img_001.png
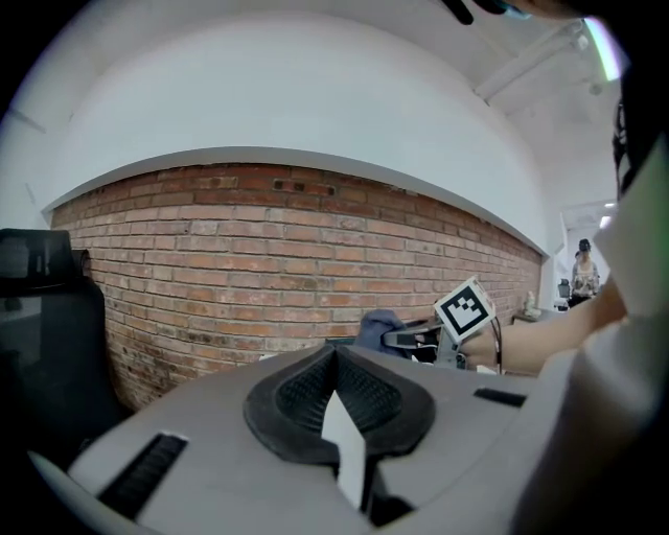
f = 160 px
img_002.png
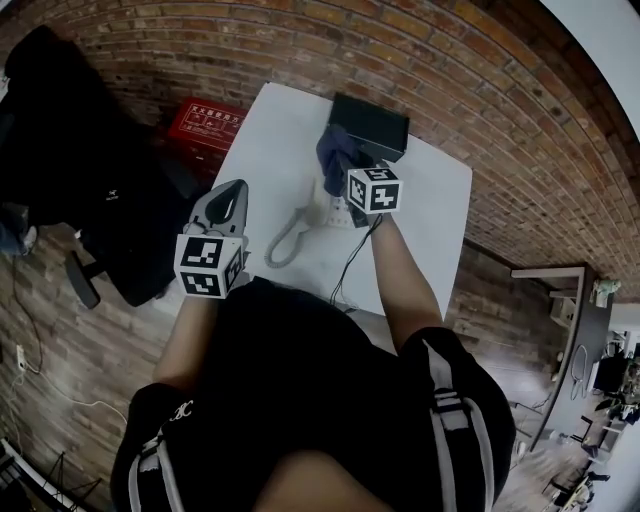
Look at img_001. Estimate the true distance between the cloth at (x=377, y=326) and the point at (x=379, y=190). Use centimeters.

roughly 55.2 cm

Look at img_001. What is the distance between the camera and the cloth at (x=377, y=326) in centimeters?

roughly 28.2 cm

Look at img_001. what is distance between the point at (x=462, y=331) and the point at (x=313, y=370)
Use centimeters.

roughly 21.2 cm

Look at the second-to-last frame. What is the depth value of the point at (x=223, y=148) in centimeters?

roughly 35.5 cm

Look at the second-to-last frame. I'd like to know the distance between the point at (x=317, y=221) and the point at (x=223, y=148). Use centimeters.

roughly 39.5 cm

